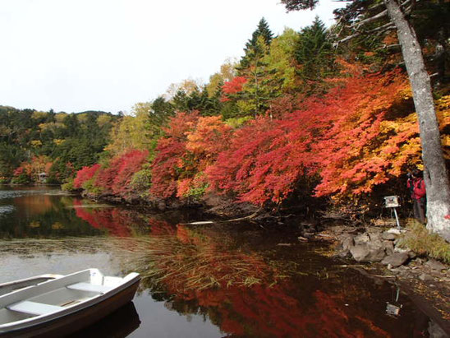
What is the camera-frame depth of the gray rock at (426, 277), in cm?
652.5
